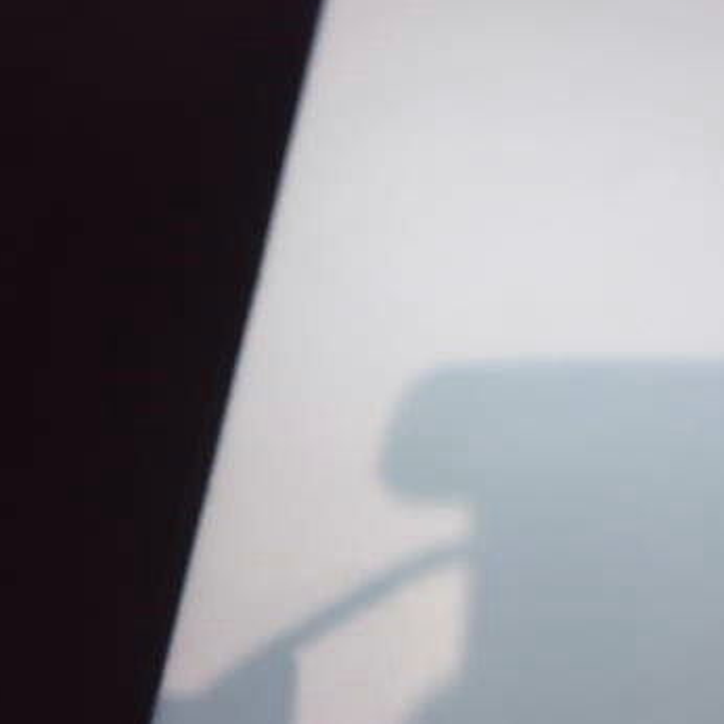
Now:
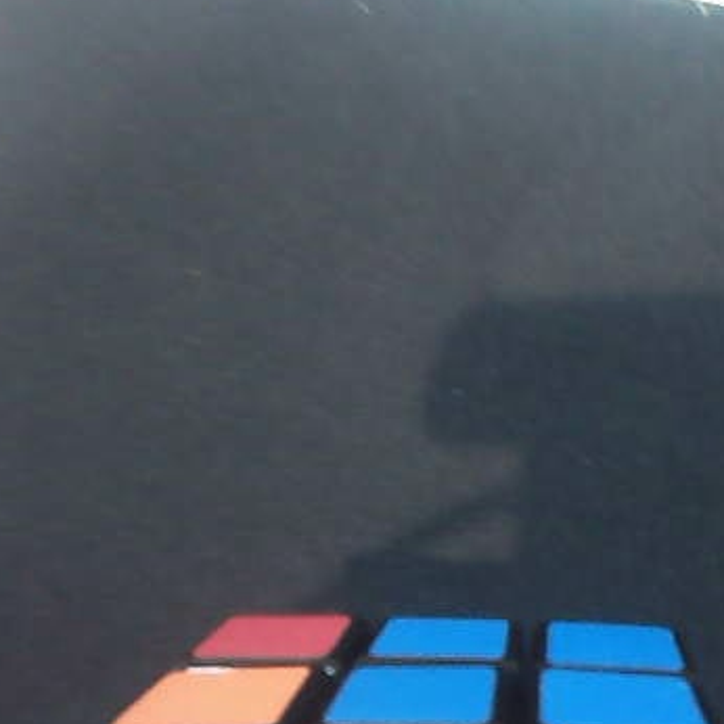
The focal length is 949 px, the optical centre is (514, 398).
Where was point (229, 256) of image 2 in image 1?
out of view
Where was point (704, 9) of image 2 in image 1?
out of view
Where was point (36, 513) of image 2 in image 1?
out of view
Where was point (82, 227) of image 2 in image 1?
out of view
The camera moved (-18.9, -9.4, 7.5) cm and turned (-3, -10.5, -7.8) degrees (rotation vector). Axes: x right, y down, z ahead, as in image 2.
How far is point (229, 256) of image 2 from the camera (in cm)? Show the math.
Match in image 1: out of view, so can't triangulate
Estimated depth ≈ 18.2 cm
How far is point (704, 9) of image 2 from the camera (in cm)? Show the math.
Match in image 1: out of view, so can't triangulate
Estimated depth ≈ 17.4 cm
